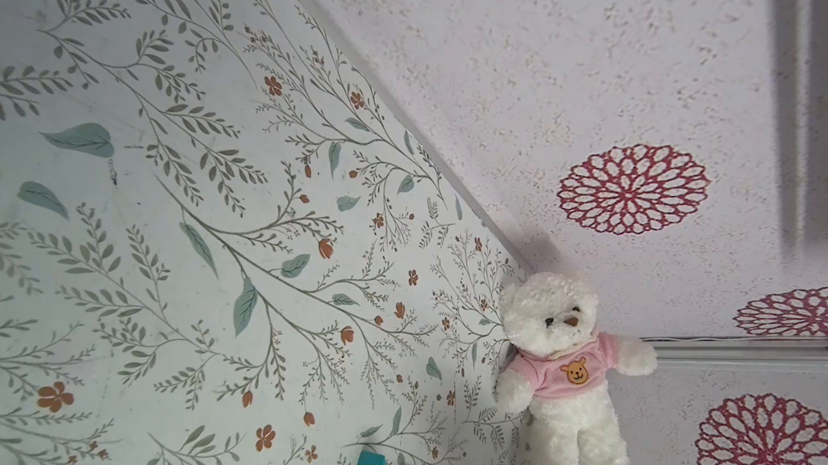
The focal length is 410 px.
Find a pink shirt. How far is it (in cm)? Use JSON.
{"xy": [567, 376], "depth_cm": 55.9}
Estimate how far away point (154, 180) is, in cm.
26.7
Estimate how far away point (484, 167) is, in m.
0.552
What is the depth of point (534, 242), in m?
0.674
